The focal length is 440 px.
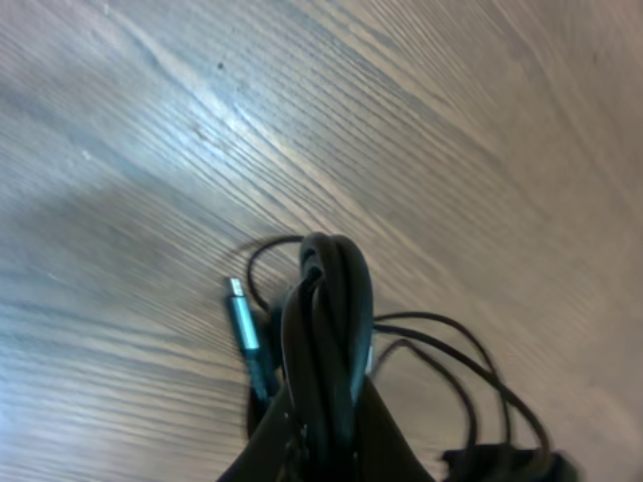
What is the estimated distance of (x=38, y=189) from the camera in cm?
26.9

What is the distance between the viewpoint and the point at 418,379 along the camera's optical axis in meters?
0.436

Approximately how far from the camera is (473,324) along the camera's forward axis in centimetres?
45.4

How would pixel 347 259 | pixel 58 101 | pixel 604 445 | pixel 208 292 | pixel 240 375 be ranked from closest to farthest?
pixel 347 259, pixel 58 101, pixel 208 292, pixel 240 375, pixel 604 445

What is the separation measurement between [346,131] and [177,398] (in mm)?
244

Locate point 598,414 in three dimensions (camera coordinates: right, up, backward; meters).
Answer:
(0.395, -0.248, -0.601)

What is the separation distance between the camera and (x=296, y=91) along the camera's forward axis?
323mm

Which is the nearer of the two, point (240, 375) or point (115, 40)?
point (115, 40)

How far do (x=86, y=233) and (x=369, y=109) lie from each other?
8.86 inches

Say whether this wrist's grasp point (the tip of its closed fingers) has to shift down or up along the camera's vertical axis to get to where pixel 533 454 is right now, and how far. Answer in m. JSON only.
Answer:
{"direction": "down", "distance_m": 0.056}

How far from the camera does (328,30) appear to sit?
1.061 feet

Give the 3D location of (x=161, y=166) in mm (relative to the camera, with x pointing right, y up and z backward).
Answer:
(-107, 50, -295)

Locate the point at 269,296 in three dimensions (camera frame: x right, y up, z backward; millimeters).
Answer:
(-41, -44, -349)

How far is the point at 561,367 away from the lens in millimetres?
540

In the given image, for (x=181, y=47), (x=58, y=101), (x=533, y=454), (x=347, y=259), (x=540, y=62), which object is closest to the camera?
(x=347, y=259)

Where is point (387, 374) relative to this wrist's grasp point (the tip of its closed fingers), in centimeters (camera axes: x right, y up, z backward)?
(6.1, -9.5, -32.2)

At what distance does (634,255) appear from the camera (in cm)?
55.8

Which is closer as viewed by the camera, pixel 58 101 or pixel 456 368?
pixel 58 101

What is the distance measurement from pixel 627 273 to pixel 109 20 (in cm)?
63.7

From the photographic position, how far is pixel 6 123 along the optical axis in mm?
256

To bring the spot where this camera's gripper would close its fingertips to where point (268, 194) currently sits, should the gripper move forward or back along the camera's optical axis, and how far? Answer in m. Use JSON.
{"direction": "forward", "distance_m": 0.236}

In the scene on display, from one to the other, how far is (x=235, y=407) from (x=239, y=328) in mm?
70

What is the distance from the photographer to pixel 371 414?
72 millimetres

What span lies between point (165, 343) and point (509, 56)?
0.390 metres

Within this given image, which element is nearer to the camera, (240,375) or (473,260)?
(240,375)

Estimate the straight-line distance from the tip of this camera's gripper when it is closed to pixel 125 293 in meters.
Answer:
0.248

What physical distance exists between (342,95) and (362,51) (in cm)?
3.8
